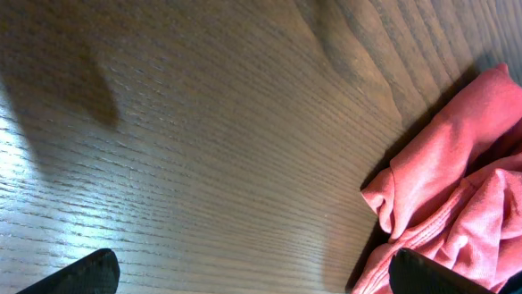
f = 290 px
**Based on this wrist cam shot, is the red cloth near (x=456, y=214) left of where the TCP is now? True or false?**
False.

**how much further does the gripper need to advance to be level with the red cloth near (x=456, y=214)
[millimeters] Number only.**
112

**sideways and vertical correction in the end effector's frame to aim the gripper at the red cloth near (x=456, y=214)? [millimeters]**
right 157 / down 64

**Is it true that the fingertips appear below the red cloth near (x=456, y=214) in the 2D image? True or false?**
True.

